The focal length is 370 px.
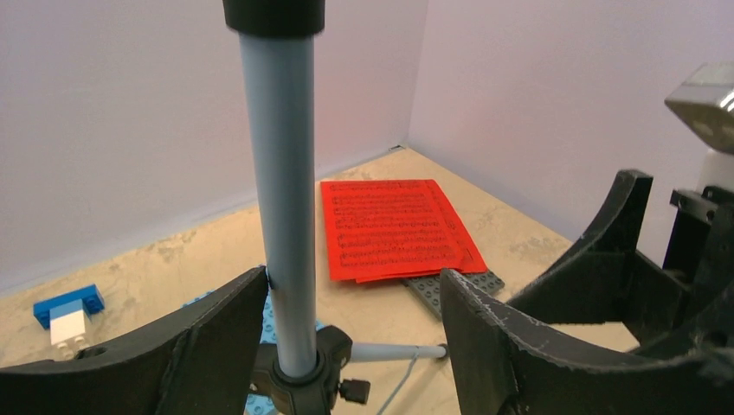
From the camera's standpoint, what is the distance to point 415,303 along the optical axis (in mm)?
548

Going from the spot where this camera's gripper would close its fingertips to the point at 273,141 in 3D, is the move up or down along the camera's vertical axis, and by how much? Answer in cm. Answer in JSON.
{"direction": "up", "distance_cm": 4.4}

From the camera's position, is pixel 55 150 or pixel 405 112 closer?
pixel 55 150

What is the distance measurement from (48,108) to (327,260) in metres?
0.41

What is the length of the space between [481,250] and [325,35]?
0.47 meters

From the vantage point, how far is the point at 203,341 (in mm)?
85

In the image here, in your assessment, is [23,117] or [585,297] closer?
[585,297]

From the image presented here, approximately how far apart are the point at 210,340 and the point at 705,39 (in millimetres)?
657

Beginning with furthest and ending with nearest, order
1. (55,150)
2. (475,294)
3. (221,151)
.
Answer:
1. (221,151)
2. (55,150)
3. (475,294)

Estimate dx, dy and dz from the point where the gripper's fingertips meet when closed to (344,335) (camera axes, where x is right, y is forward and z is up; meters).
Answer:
(-0.009, 0.073, -0.050)

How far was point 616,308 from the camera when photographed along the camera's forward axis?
23.6 centimetres

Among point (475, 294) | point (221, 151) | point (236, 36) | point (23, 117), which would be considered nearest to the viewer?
point (475, 294)

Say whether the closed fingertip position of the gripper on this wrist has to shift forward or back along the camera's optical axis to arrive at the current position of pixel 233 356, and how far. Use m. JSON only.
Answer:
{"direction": "back", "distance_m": 0.046}

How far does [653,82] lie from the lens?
530 millimetres

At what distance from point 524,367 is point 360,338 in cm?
45.4

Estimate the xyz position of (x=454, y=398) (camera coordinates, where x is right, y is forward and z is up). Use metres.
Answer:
(0.098, 0.441, -0.224)

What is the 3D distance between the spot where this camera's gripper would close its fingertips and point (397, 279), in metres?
0.44

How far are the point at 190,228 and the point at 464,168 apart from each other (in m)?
0.58

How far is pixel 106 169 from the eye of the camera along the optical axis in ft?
1.72

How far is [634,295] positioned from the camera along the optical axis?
22.6 centimetres

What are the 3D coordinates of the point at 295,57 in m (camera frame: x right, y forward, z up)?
(-0.020, 0.097, 0.040)

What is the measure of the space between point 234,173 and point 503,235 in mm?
503

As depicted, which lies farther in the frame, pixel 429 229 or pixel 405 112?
pixel 405 112

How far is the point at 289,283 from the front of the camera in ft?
0.47

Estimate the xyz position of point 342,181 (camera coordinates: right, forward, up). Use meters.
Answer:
(-0.061, 0.741, 0.057)

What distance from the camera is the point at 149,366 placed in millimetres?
64

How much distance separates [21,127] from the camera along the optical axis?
444 mm
